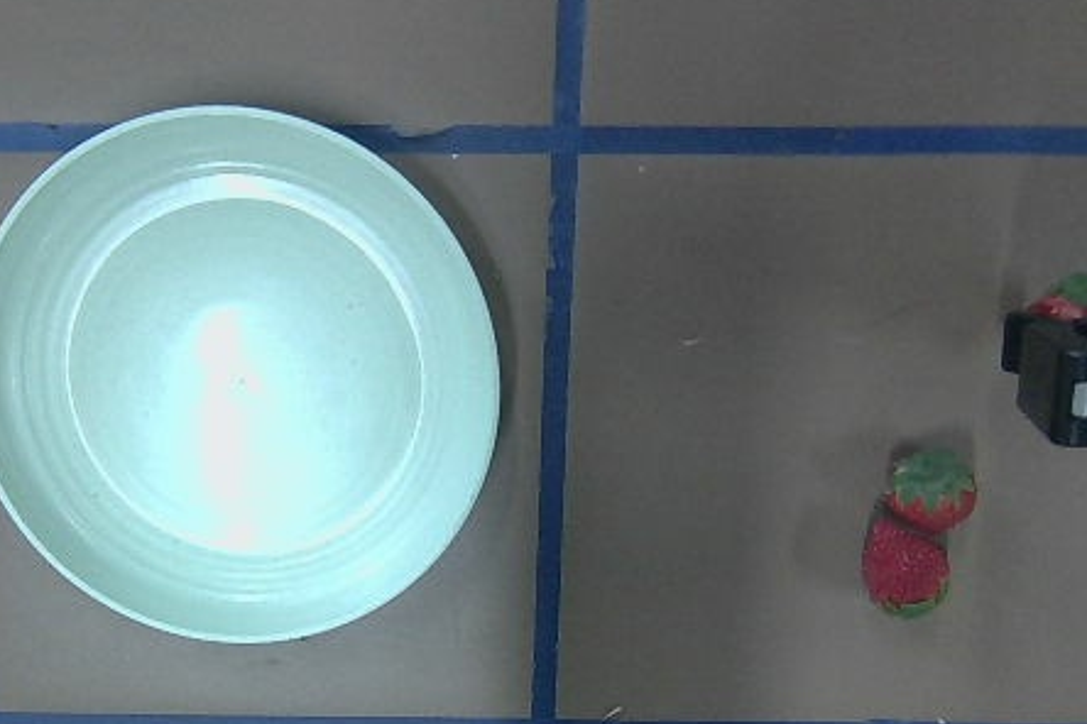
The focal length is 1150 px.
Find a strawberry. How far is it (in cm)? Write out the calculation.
Location: (931, 492)
Endpoints: (930, 451), (930, 531)
Size in pixels = 531 - 451 = 80 px
True size ≈ 3.1 cm
Distance = focal length × true size / size in pixels = 1150 × 3.1 / 80 = 44.6 cm
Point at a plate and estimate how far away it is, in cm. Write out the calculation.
Location: (231, 365)
Endpoints: (231, 108), (231, 639)
Size in pixels = 639 - 108 = 531 px
True size ≈ 19.7 cm
Distance = focal length × true size / size in pixels = 1150 × 19.7 / 531 = 42.7 cm
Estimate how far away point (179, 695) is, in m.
0.485
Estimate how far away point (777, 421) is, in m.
0.447
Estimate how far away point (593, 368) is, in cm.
44.2
